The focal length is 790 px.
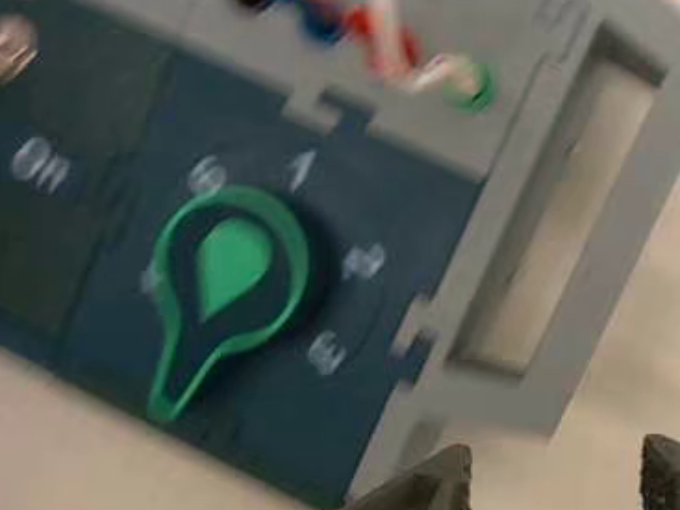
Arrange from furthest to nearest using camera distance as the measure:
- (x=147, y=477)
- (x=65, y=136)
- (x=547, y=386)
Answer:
(x=147, y=477) → (x=65, y=136) → (x=547, y=386)

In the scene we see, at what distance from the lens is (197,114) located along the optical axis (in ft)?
0.80

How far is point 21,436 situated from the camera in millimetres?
364

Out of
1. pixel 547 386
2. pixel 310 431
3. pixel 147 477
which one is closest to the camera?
pixel 547 386

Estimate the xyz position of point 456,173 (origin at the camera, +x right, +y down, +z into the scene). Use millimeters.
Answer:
(33, -22, 218)

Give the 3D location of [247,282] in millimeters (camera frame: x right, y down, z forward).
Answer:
(-23, 8, 215)

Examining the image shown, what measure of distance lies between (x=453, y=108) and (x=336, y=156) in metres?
0.04

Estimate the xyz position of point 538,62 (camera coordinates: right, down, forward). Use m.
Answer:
(0.054, -0.052, 0.212)

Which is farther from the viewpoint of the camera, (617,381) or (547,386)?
(617,381)

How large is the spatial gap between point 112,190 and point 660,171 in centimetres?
15.7

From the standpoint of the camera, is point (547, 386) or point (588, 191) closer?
point (547, 386)

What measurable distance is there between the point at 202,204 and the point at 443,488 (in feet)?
0.42

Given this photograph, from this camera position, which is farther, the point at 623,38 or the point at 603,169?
the point at 603,169

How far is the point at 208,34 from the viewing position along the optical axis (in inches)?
9.55

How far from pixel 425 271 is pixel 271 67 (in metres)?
0.07

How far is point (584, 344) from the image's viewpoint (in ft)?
0.67

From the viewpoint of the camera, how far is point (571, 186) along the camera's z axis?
277 millimetres

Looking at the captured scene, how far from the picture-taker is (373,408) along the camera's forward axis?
22.4cm

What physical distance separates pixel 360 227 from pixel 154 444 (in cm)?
16.6

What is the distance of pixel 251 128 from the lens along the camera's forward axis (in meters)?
0.24

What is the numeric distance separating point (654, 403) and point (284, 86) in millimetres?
172

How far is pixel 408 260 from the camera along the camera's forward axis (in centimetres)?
22.2

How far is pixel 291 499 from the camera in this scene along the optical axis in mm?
232
